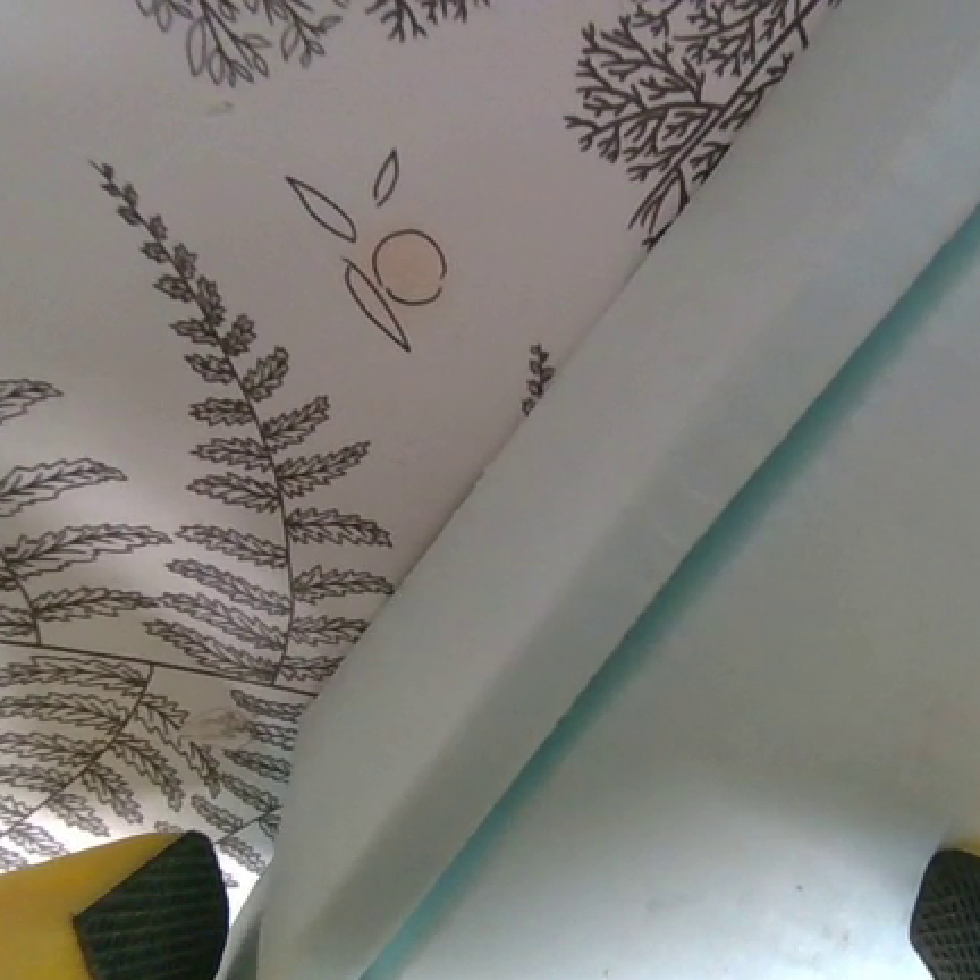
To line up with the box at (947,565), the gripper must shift right.
